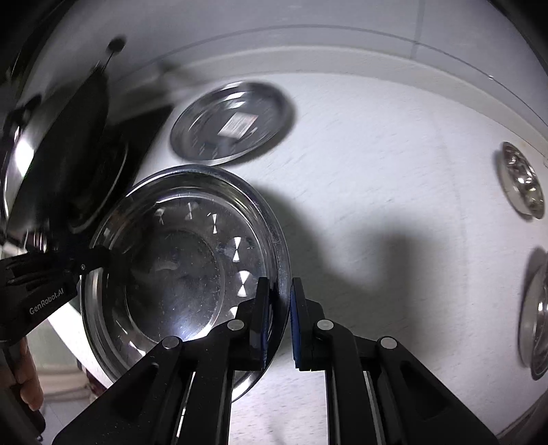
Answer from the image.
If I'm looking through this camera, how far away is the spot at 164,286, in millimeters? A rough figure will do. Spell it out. one hundred sixty-five millimetres
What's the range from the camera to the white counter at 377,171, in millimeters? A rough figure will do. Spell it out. one hundred ninety-six millimetres
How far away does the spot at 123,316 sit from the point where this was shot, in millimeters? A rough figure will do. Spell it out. one hundred fifty-four millimetres
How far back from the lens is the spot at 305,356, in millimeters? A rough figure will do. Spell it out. sixty-six millimetres
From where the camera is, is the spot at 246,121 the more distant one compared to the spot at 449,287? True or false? true
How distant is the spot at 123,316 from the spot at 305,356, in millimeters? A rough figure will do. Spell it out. one hundred eighty-eight millimetres
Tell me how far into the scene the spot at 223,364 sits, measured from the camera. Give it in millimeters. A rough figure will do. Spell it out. fifty-six millimetres
